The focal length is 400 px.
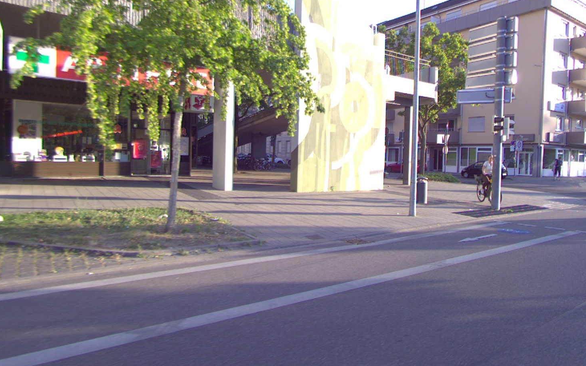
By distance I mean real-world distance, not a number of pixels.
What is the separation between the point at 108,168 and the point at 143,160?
3054 millimetres

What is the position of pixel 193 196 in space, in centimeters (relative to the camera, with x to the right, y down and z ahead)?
(-315, 39, 1280)

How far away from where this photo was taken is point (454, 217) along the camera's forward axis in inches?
428

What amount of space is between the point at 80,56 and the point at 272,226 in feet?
15.6

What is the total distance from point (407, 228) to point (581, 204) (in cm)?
1039

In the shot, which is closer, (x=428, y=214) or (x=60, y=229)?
(x=60, y=229)

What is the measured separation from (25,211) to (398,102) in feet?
54.8

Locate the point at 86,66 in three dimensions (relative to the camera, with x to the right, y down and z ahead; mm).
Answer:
(-3390, -1841, 6597)

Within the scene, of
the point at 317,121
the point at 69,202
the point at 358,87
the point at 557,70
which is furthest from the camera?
the point at 557,70

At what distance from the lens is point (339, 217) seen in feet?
33.7

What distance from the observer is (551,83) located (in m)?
33.0

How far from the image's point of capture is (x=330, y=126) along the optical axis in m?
16.1

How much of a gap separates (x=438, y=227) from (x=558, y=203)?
8744mm

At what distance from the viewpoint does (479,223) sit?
10096 millimetres

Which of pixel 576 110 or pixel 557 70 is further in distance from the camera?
pixel 576 110

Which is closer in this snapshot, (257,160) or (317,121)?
(317,121)

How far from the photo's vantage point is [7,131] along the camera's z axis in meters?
16.1

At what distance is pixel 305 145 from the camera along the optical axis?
1561 cm

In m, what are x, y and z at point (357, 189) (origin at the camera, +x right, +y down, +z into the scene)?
(2.79, 0.24, 17.17)

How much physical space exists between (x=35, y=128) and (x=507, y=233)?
1811 centimetres

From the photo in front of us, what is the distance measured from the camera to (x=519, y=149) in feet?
108

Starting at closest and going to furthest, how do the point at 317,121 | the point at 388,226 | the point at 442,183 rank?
the point at 388,226 < the point at 317,121 < the point at 442,183

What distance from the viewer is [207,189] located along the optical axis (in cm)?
1470
